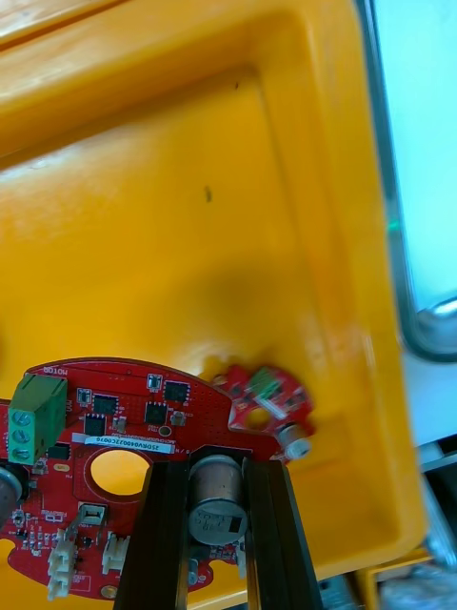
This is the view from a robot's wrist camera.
### What's farther from the viewpoint: point (142, 97) or point (14, 14)?
Point (142, 97) is farther.

### Report the point-to-point distance between point (13, 303) and the red board located at (123, 420).
Approximately 5.4 inches.

### Depth-wise, which is further back, point (142, 92) or point (335, 110)?
I'd go with point (142, 92).

